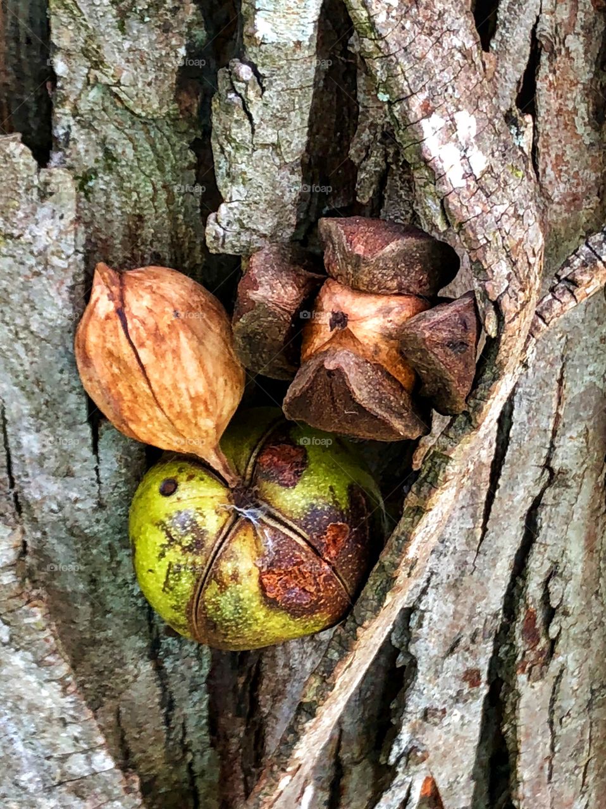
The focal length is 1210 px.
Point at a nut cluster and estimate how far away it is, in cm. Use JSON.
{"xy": [361, 330], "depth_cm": 18.2}
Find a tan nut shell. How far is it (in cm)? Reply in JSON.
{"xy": [160, 360], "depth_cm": 18.9}
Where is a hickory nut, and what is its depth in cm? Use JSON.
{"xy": [256, 535], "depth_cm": 19.5}
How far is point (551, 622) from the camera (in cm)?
23.6
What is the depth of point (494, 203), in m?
0.18
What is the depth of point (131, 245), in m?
0.21
